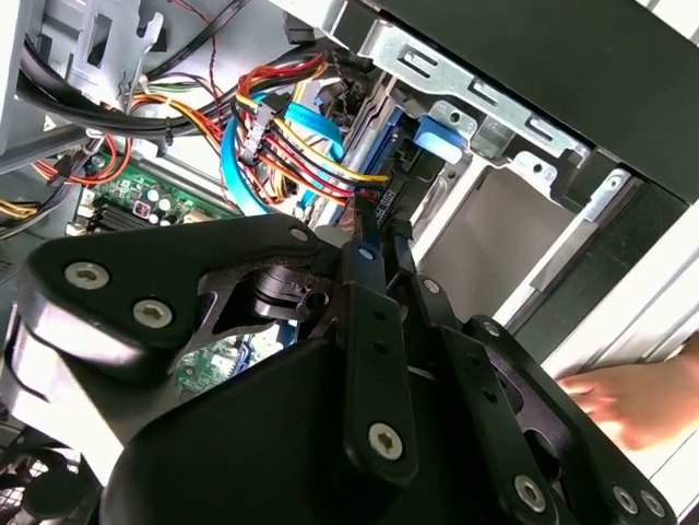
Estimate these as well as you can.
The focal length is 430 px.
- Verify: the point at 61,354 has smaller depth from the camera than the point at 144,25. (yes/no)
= yes
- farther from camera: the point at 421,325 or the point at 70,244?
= point at 421,325
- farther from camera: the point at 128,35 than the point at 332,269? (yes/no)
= yes
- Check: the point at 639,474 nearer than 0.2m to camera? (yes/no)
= yes
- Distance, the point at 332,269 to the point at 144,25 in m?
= 0.202
